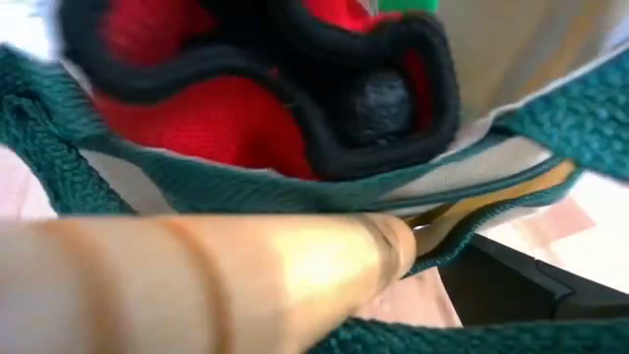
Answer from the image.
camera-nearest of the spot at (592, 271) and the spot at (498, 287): The spot at (498, 287)
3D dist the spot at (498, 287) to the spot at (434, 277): 105mm
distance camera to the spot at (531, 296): 64mm
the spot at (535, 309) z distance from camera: 64mm
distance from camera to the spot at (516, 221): 183mm
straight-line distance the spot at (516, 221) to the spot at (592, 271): 41mm
